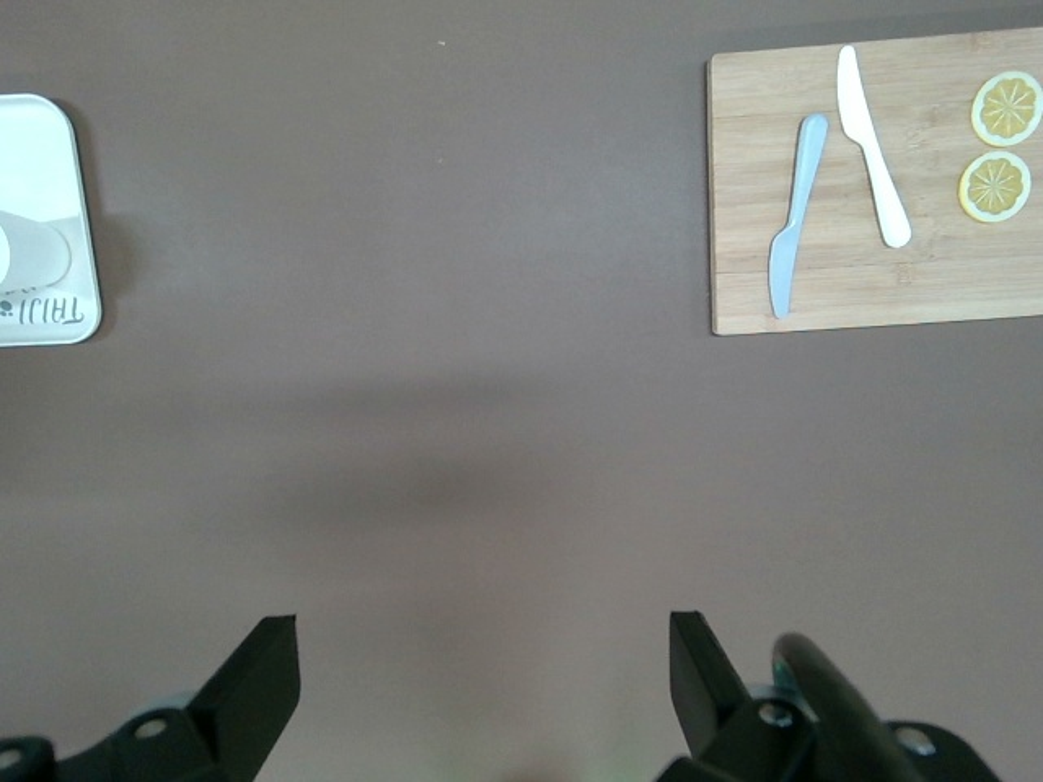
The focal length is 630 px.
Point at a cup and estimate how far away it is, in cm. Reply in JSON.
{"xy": [35, 251], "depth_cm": 57.7}
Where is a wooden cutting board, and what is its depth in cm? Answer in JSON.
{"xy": [965, 269], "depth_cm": 55.6}
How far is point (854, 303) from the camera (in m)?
0.56
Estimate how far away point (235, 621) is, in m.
0.64
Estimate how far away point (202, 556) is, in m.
0.63
